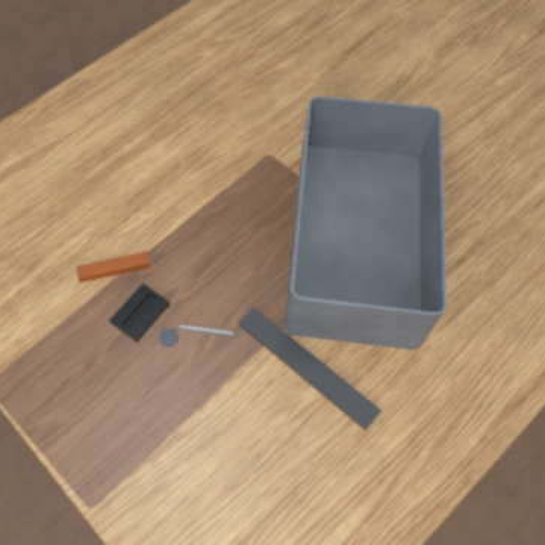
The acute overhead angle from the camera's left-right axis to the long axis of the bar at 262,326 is 41°.
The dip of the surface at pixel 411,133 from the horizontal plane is 90°.
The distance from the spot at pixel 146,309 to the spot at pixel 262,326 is 0.15 meters.
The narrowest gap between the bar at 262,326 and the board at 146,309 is 0.09 meters.
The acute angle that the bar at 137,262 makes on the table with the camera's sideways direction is 16°.
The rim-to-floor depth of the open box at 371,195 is 0.10 meters.
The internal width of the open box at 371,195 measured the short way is 0.16 meters.
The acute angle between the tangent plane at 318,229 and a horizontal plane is 0°.
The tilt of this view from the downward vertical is 29°.
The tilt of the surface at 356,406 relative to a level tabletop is 1°.
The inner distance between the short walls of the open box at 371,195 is 0.29 meters.
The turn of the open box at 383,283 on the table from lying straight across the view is 84°.
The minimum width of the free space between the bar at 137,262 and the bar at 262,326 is 0.14 meters.
